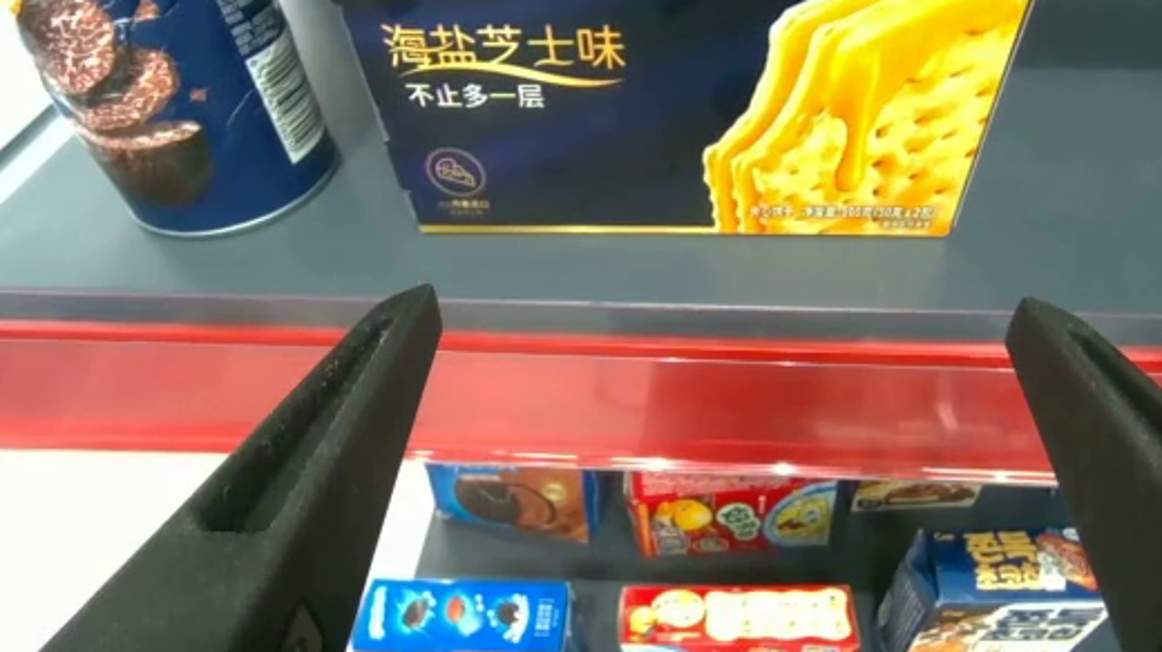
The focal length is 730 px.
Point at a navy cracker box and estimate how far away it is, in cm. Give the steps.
Location: (644, 90)
Edge pixels: (372, 92), (997, 92)
Size in the image = 997 - 372 = 625 px
Physical size ≈ 15.6 cm
Depth = focal length · physical size / size in the image = 730 · 15.6 / 625 = 18.2 cm
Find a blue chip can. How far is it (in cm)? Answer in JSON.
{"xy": [157, 34], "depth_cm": 17.9}
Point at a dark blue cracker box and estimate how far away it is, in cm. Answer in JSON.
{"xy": [454, 637], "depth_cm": 45.7}
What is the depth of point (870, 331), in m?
0.196
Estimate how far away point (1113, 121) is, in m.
0.251
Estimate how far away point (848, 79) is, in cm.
17.6
